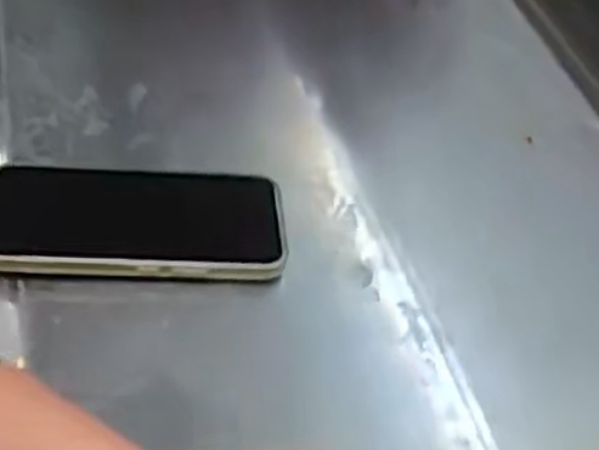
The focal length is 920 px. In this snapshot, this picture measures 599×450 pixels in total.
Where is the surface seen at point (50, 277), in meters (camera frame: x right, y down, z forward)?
(-0.124, 0.026, 0.450)

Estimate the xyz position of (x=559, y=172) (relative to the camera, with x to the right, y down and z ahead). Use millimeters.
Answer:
(174, -35, 625)

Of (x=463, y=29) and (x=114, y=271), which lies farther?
(x=463, y=29)

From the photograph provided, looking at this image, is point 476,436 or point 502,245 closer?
point 476,436

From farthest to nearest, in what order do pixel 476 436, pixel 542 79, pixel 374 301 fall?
pixel 542 79 > pixel 374 301 > pixel 476 436

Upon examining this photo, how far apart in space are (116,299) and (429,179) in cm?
30.1

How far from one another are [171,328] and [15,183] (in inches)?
4.66

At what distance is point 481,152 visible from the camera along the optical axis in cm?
66.3

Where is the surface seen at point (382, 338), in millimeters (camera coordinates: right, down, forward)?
(41, 57, 463)

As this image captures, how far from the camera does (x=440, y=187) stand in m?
0.68

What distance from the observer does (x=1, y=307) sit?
0.45 m

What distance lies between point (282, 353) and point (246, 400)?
3.1 cm

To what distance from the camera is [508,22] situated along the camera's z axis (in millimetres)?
639

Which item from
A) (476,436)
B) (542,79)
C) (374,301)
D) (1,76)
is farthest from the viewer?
(542,79)

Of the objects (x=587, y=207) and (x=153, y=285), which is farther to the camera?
(x=587, y=207)

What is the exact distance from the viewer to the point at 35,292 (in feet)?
1.48

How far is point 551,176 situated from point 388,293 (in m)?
0.20

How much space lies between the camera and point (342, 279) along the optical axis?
1.594 feet

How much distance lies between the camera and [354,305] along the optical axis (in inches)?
18.70

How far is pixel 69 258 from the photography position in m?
0.45

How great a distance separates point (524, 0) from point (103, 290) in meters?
0.35

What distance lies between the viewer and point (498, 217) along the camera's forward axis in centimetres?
65.9

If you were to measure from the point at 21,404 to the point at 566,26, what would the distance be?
1.818 ft
